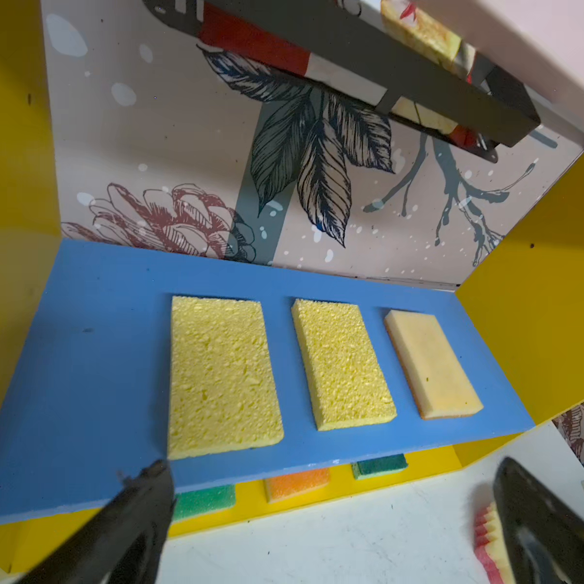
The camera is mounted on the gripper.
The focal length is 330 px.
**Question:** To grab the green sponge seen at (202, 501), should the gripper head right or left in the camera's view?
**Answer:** left

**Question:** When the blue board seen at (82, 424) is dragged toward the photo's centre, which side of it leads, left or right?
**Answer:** right

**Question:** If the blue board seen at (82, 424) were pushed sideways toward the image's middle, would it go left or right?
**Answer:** right

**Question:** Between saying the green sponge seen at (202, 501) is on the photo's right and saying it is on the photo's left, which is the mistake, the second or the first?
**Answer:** the first

